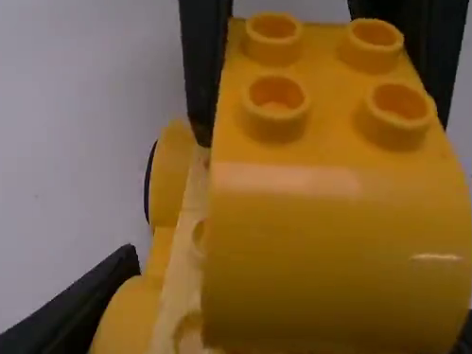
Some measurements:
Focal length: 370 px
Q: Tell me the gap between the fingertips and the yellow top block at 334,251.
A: 5.7 cm
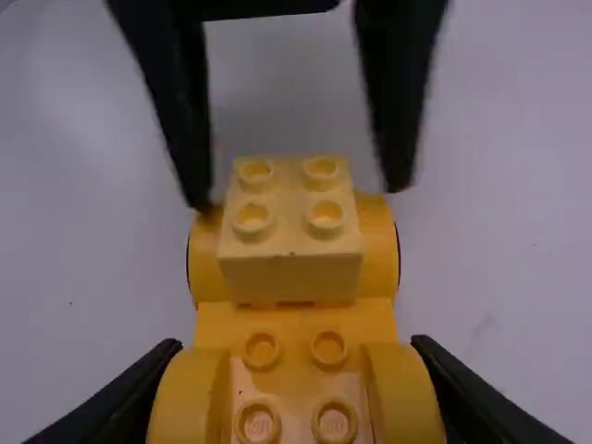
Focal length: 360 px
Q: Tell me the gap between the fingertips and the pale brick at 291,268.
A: 2.9 cm
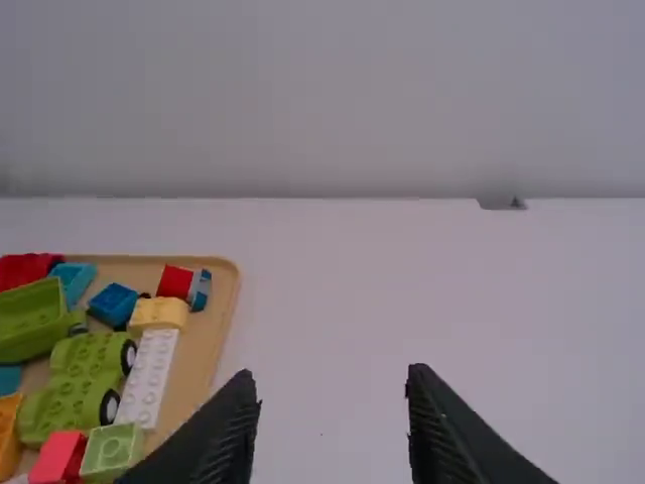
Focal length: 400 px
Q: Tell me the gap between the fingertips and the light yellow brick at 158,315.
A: 31.8 cm
